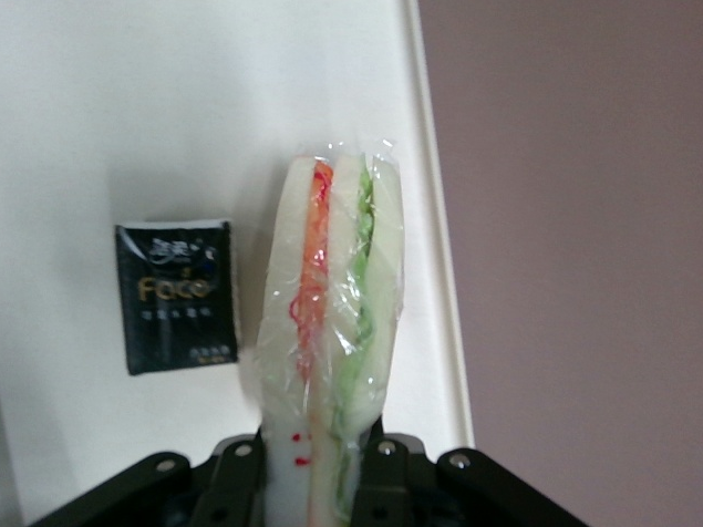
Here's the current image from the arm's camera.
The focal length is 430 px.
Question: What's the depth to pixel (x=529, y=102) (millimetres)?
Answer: 266 millimetres.

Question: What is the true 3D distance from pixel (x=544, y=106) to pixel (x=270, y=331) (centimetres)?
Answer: 23.6 centimetres.

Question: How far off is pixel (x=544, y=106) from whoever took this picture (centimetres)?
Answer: 26.8 centimetres.

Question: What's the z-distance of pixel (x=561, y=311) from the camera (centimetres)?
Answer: 27.6 centimetres.

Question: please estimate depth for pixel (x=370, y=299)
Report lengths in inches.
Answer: 5.2 inches.

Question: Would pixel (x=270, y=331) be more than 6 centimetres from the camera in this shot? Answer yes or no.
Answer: Yes.

